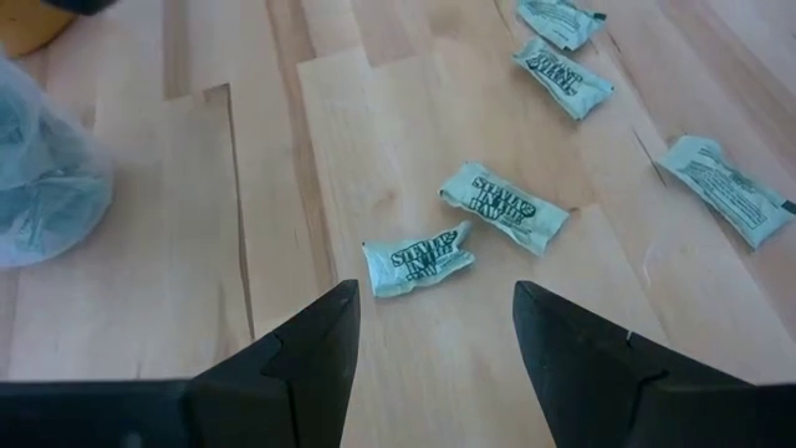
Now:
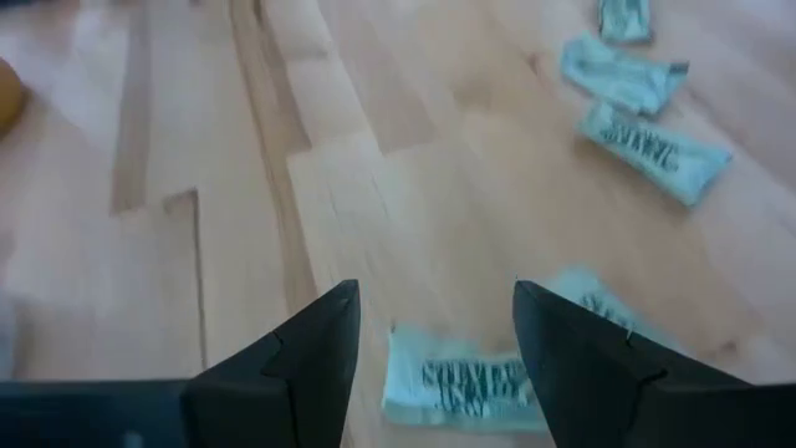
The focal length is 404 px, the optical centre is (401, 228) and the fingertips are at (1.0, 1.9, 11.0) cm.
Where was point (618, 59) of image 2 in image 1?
[559, 2]
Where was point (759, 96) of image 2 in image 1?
[656, 43]
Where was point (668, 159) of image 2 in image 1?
[571, 86]
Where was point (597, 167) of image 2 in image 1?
[524, 89]
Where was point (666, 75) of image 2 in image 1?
[590, 19]
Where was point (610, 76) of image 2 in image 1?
[550, 16]
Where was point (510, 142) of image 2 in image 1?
[465, 65]
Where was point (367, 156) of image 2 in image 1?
[359, 68]
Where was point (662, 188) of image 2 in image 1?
[561, 106]
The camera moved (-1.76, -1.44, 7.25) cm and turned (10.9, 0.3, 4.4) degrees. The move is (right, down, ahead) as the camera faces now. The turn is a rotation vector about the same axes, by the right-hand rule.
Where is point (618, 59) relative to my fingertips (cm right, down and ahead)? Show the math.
Same point in image 1: (559, 2)
Lens distortion: small
With the camera's turn undone = (559, 2) rotated by (-10.9, -0.3, -4.4) degrees = (530, 84)
Shift in x = 530 - 618 = -88 px
Pixels from centre = 530 - 401 = 129 px
Depth = (focal length · move right - pixels from centre · move ahead) / shift = (404 · (-1.76) - 129 · 7.25) / (-88) = (-711.04 - 935.25) / (-88) = -1646.29 / (-88) = 18.7 cm
Right of the camera ≈ 10.1 cm
Down from the camera ≈ -8.0 cm
From the fingertips = (right, down, depth) - fingertips = (10.1, -8.0, 18.7) - (1.0, 1.9, 11.0) = (9.1, -9.9, 7.7) cm
Between the fingers? no
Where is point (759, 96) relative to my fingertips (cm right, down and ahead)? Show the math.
Same point in image 1: (656, 43)
Lens distortion: small
With the camera's turn undone = (656, 43) rotated by (-10.9, -0.3, -4.4) degrees = (625, 113)
Shift in x = 625 - 759 = -134 px
Pixels from centre = 625 - 401 = 224 px
Depth = (focal length · move right - pixels from centre · move ahead) / shift = (404 · (-1.76) - 224 · 7.25) / (-134) = (-711.04 - 1624) / (-134) = -2335.04 / (-134) = 17.4 cm
Right of the camera ≈ 15.6 cm
Down from the camera ≈ -5.7 cm
From the fingertips = (right, down, depth) - fingertips = (15.6, -5.7, 17.4) - (1.0, 1.9, 11.0) = (14.6, -7.6, 6.4) cm
Between the fingers? no
